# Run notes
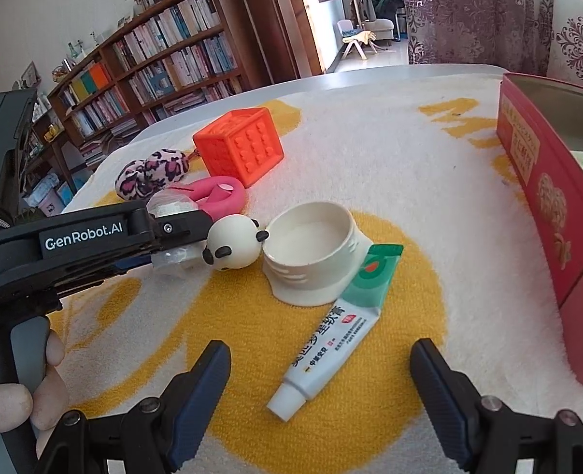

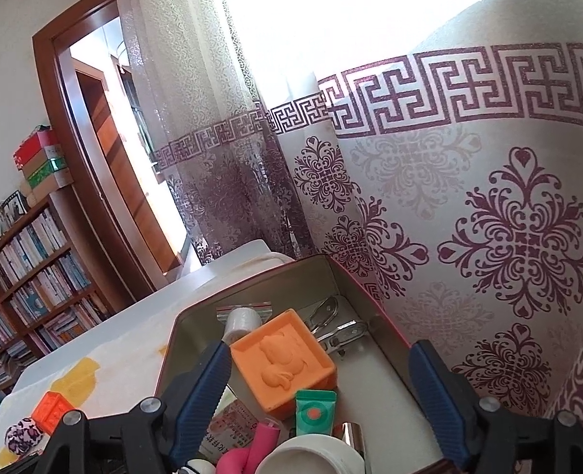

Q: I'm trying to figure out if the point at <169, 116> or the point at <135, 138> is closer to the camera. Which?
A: the point at <169, 116>
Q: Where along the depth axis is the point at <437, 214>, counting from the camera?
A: 19.1 cm
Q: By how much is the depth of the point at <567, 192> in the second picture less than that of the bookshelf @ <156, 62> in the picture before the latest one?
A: 117.2 cm
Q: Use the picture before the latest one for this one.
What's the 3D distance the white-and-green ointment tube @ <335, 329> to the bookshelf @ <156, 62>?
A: 172.1 cm
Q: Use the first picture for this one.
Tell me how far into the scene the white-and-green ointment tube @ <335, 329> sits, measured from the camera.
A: 12.4 cm
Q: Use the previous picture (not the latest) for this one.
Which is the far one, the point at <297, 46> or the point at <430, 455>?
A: the point at <297, 46>
